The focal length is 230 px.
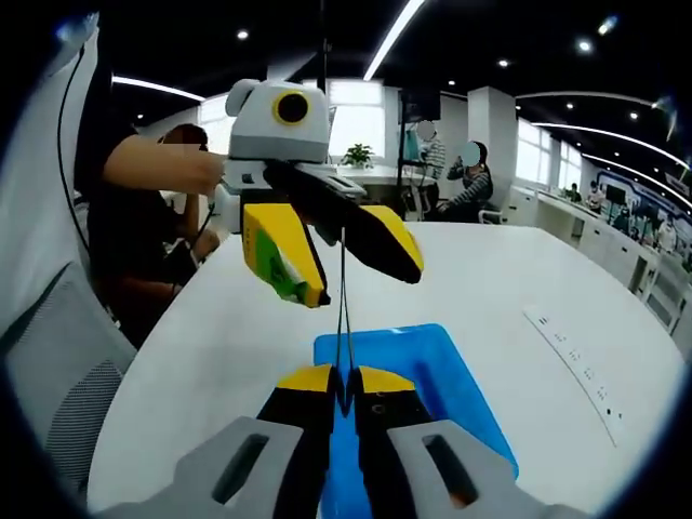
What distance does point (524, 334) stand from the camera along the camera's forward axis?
0.24 meters

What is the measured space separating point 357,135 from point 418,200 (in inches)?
93.94

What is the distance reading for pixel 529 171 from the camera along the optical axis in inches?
133.21

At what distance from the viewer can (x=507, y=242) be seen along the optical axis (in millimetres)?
554

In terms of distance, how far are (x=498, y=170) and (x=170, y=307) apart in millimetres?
4455

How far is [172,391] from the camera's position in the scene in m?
0.16

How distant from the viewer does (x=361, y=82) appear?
326.5 centimetres

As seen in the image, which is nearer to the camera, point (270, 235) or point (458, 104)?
point (270, 235)

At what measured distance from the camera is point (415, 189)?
6.737 ft

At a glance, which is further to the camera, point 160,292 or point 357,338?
point 160,292

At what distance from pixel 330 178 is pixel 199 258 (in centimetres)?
89.0

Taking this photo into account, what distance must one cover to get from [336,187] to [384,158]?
4281 millimetres

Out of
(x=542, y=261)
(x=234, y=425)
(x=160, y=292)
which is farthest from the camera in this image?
(x=160, y=292)

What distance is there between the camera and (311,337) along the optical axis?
0.853 feet

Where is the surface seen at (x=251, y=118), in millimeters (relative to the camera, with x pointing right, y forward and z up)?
(-67, 125, 101)

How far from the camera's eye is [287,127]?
0.14m

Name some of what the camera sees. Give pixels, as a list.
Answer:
- tweezers (342, 313)

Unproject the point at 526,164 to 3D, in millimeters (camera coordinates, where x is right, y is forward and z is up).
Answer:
(3714, 3336, 2056)
